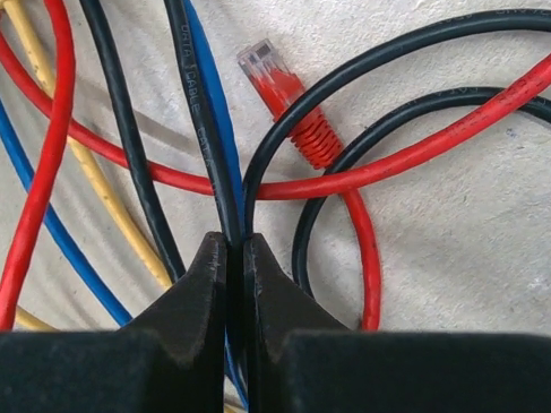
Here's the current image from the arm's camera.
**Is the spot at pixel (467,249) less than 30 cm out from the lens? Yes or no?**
Yes.

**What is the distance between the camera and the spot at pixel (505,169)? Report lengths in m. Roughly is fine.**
0.15

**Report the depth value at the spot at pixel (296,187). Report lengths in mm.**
154

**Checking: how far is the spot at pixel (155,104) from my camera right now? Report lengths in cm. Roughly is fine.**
18

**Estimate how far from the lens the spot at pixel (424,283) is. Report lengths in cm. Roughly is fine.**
17

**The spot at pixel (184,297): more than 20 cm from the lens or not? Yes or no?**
No.

